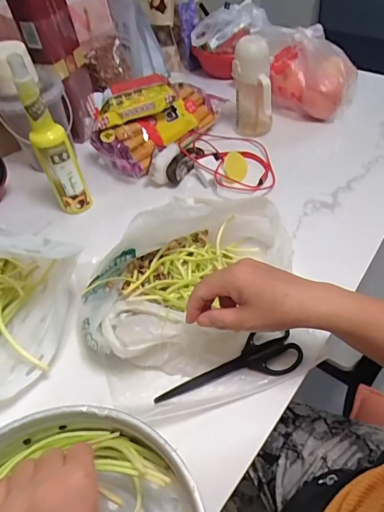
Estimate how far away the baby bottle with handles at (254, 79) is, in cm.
77.3
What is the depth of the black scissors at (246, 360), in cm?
46.8
